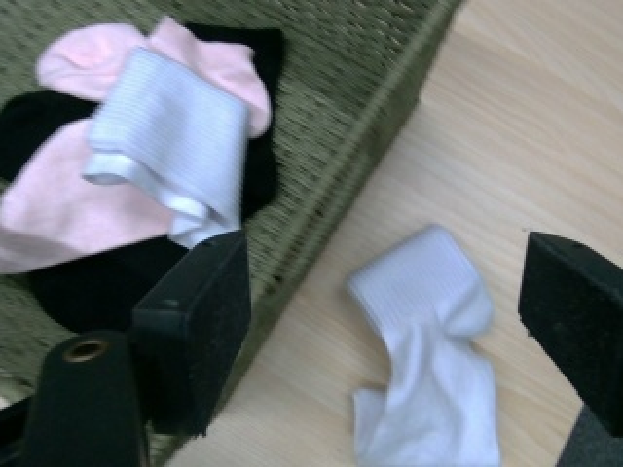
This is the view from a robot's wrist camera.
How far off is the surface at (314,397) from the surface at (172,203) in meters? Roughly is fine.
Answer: 0.15
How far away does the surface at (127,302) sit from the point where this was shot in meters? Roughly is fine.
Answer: 0.27
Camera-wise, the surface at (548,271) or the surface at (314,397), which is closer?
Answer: surface at (548,271)
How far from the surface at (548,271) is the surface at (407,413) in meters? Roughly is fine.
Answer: 0.19
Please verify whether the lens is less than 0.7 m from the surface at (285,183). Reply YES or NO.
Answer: YES.
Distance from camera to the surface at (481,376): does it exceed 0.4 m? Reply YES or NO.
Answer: NO.
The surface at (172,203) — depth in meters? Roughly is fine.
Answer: 0.25
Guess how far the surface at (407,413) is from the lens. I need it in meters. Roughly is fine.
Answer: 0.24
